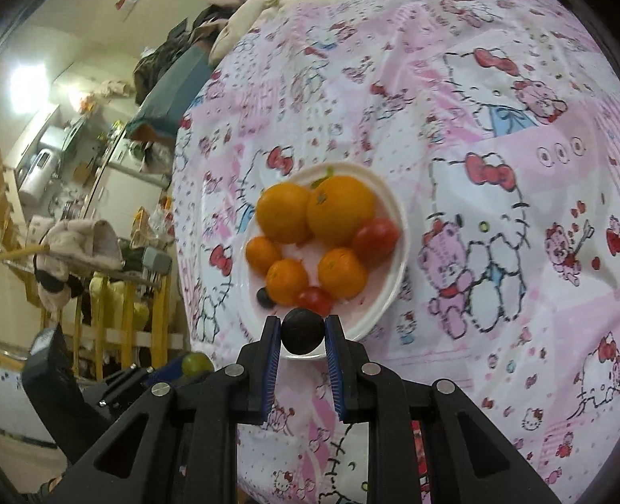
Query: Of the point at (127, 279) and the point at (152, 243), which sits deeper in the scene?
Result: The point at (152, 243).
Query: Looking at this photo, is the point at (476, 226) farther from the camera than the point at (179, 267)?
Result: No.
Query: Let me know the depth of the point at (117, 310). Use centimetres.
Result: About 129.2 cm.
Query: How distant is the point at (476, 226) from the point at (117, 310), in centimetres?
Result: About 189.4 cm.
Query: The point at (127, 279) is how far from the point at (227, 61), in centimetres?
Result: About 131.1 cm.
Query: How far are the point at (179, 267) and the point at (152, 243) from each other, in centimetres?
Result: About 172.1 cm.
